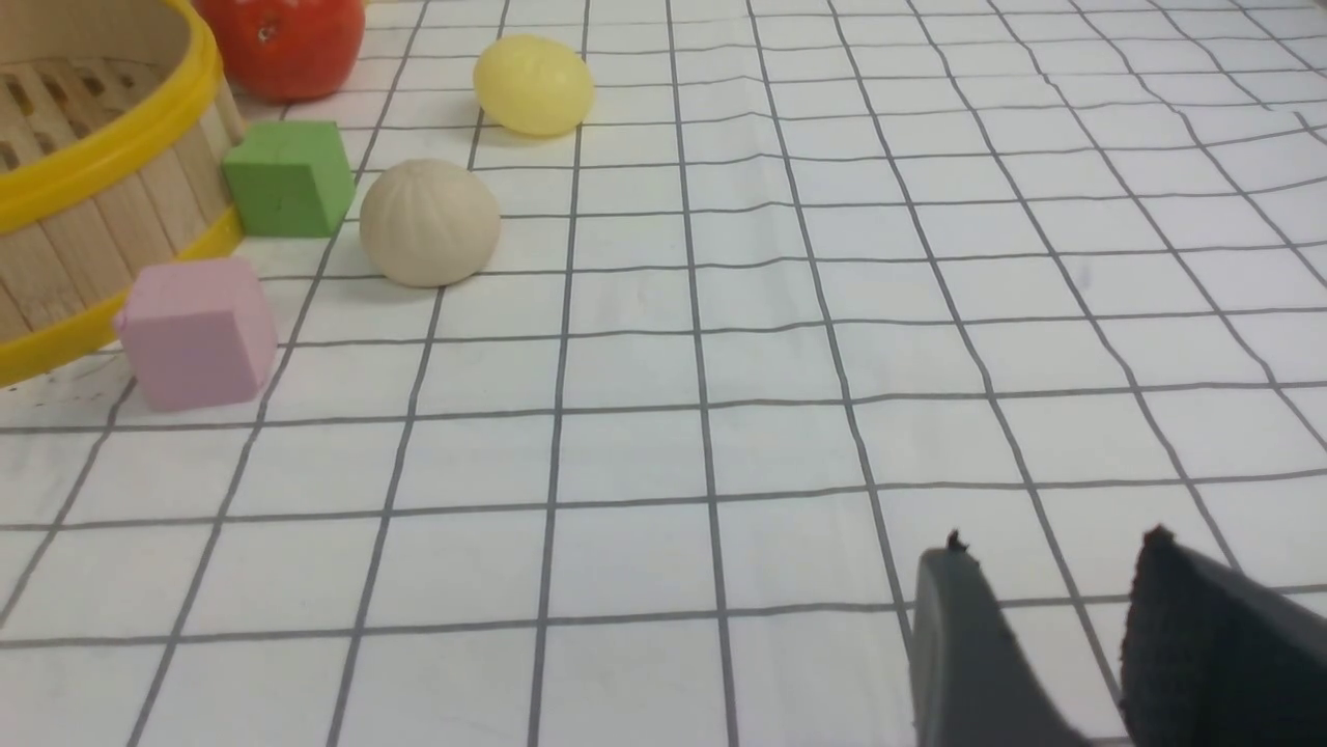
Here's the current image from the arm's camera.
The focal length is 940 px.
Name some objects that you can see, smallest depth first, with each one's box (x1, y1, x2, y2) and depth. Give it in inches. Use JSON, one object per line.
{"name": "pink cube", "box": [113, 257, 277, 411], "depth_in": 11.5}
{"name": "yellow wooden basket", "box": [0, 0, 244, 385], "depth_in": 12.7}
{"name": "beige ball", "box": [360, 160, 501, 287], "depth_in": 13.4}
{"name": "green cube", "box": [222, 121, 356, 237], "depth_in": 14.5}
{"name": "yellow ball", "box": [473, 34, 594, 137], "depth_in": 16.8}
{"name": "red ball", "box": [196, 0, 366, 103], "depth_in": 17.2}

